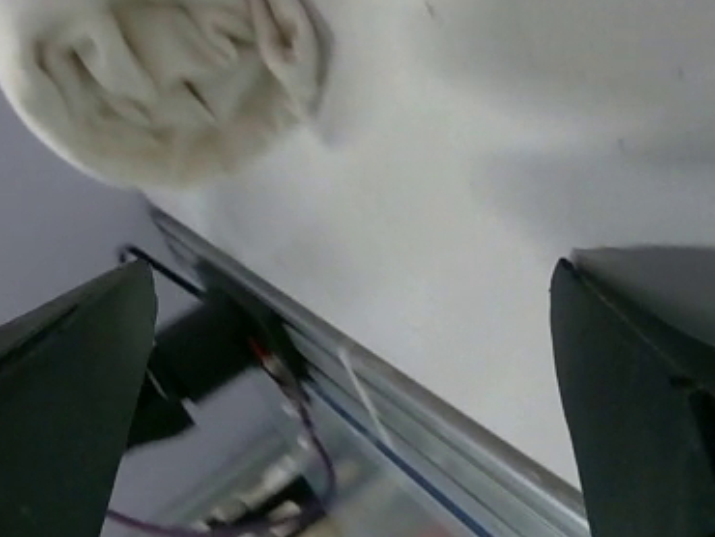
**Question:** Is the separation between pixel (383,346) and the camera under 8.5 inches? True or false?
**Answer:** False

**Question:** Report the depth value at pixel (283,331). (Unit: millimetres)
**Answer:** 471 millimetres

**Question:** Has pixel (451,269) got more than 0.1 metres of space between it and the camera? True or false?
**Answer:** True

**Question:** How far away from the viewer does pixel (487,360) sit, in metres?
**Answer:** 0.210 metres

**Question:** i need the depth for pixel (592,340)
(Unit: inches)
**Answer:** 4.8 inches

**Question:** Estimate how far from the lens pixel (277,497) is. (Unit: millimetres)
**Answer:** 918 millimetres

